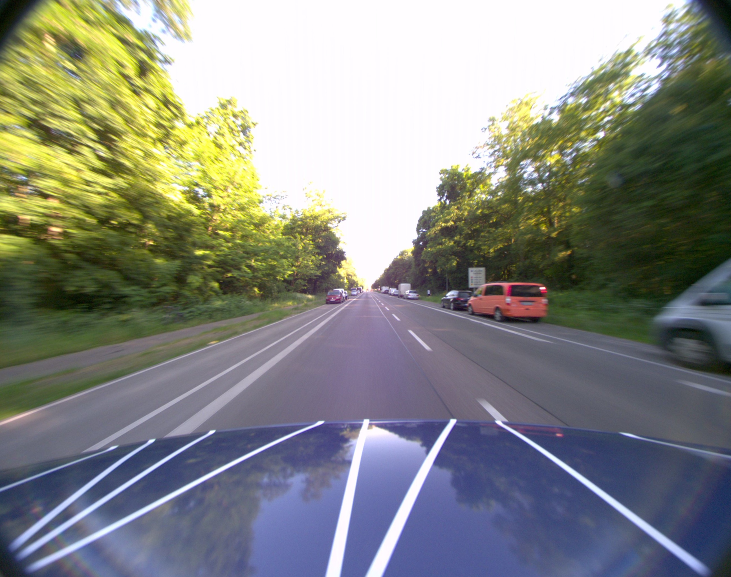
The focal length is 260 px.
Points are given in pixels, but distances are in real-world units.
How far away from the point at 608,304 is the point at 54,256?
24959mm

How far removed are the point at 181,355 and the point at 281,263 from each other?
55.4 feet

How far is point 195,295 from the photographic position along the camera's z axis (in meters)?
15.4

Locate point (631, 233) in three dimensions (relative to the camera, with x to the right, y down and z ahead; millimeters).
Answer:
(10895, -2385, 10578)

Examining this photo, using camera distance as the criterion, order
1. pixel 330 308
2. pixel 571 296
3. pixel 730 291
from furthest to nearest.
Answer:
1. pixel 330 308
2. pixel 571 296
3. pixel 730 291

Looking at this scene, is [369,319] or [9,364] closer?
[9,364]

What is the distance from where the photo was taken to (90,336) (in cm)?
845

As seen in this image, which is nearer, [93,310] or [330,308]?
[93,310]

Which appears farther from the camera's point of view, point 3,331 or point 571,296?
point 571,296

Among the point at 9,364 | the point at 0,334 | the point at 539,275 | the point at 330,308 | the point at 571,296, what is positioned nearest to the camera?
the point at 9,364

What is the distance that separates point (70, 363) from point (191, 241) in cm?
947

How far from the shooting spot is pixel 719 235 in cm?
1044

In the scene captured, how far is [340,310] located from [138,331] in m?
12.5

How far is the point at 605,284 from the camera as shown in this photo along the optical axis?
16108 mm

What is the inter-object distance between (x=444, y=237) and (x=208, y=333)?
3694cm

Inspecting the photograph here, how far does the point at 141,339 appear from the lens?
9.91 meters

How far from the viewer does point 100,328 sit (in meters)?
8.66

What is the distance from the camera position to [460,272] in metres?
38.6

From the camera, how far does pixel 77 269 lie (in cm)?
1031

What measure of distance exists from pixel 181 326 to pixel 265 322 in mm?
3711

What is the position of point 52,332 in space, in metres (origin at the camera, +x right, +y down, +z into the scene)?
(-10.33, 1.35, 8.44)

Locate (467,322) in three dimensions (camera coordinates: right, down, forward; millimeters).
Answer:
(4715, 1474, 12062)

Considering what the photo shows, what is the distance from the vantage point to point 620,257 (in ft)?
45.2
